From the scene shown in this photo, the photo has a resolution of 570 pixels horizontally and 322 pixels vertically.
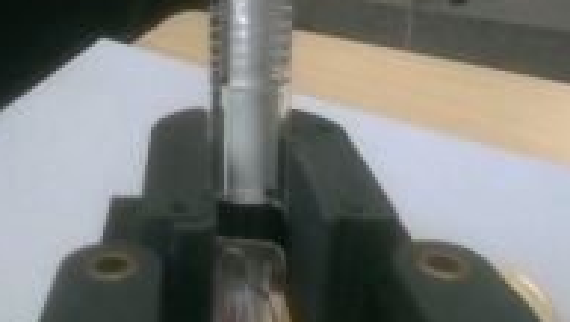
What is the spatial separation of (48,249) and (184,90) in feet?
0.530

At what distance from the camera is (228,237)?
95 mm

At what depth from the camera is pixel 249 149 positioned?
0.096 metres

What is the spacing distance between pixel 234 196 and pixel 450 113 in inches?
14.20

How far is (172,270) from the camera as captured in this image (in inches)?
2.97

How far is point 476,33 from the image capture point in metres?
1.649

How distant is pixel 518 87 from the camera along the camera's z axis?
44.6 centimetres

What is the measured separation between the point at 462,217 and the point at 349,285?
10.75 inches

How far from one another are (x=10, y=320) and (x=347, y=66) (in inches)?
11.73

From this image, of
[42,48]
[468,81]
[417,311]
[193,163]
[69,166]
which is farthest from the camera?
[42,48]

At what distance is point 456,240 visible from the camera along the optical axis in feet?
1.084

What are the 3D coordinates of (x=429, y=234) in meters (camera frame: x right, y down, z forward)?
(0.070, 0.036, 0.336)

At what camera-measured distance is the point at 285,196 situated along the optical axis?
9.7 cm

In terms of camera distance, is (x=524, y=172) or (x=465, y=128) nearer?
(x=524, y=172)

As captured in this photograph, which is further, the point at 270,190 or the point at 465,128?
the point at 465,128

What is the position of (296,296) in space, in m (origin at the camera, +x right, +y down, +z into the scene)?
(0.001, 0.018, 0.090)

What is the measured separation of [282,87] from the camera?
9.7cm

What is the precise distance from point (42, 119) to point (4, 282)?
158mm

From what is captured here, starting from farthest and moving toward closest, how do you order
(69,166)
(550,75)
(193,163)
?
1. (550,75)
2. (69,166)
3. (193,163)

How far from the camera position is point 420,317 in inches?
2.65

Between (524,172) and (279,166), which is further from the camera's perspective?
(524,172)

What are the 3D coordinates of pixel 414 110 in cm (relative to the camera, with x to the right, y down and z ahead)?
(8.5, -3.4, 44.5)
